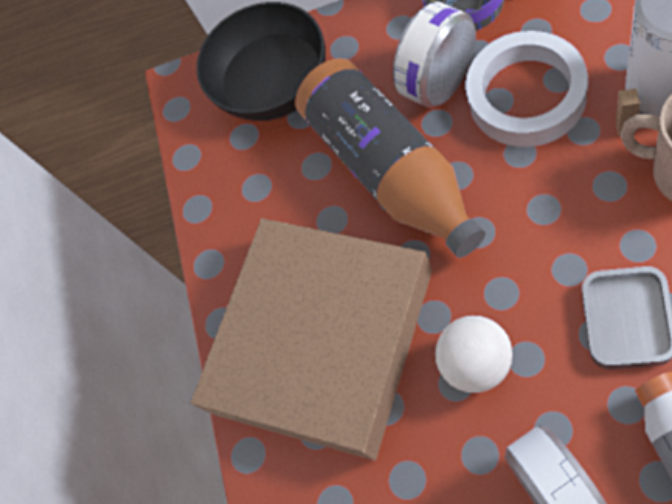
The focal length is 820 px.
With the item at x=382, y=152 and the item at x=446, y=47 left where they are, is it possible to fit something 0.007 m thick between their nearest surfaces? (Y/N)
Y
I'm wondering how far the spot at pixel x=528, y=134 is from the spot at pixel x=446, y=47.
0.100 m
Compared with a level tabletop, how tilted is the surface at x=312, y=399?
0°
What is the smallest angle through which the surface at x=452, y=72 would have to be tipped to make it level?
90°
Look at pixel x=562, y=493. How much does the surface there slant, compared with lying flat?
9°
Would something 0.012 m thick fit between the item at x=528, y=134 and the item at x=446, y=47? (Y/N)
N
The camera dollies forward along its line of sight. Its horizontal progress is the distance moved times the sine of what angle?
27°
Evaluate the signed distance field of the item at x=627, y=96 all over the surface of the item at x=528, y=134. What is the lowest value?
0.030 m
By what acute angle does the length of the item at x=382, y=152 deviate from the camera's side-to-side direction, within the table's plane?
54°
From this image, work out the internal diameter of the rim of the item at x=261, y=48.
0.118 m
